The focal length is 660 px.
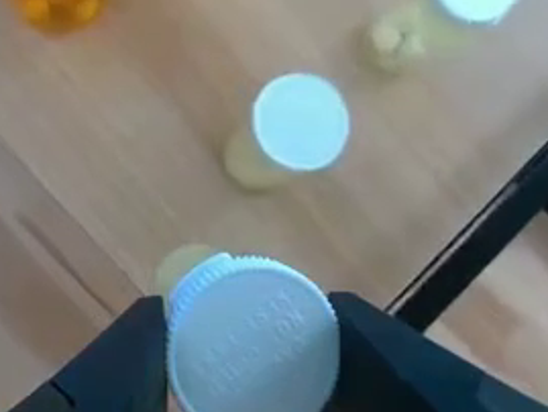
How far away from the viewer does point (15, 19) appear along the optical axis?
220 mm

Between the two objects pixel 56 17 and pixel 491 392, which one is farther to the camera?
pixel 56 17

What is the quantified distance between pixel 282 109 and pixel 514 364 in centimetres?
30.0

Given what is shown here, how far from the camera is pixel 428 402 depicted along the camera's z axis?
0.07 m

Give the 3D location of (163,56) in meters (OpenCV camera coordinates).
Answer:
(-0.039, -0.053, 0.231)

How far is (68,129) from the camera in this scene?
220mm

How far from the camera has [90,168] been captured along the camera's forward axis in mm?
221

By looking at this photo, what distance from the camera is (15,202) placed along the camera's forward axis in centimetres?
35.1

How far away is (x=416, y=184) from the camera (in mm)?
250

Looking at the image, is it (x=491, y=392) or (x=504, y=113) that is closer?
(x=491, y=392)

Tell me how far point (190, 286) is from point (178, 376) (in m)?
0.01

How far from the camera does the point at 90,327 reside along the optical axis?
354 millimetres

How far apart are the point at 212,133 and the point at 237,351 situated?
0.15 metres

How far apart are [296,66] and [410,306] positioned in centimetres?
9.4

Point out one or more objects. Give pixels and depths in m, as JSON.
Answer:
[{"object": "yellowish bottle", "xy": [251, 347], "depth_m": 0.095}]

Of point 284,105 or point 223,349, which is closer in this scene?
point 223,349

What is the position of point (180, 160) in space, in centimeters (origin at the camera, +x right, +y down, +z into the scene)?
(-3.3, -1.6, 22.9)

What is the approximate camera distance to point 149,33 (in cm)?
23.0
